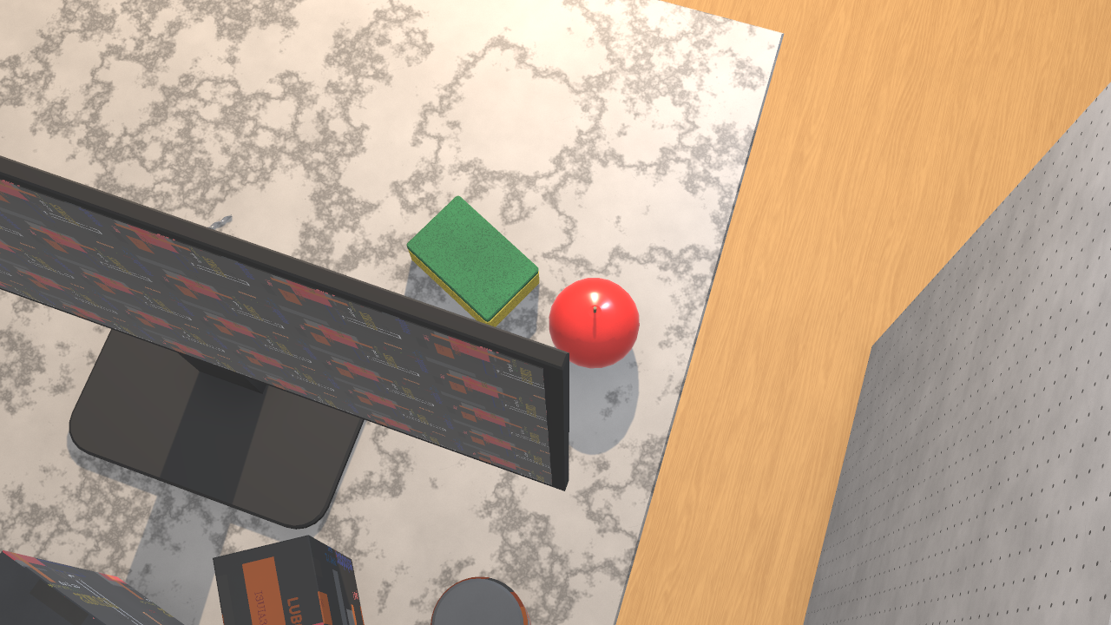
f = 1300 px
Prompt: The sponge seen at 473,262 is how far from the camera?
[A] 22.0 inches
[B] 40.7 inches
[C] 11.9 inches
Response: B

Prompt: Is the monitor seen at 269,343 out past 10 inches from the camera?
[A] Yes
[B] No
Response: A

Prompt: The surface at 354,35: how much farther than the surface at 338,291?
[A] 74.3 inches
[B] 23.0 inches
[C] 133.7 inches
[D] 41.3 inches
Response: B

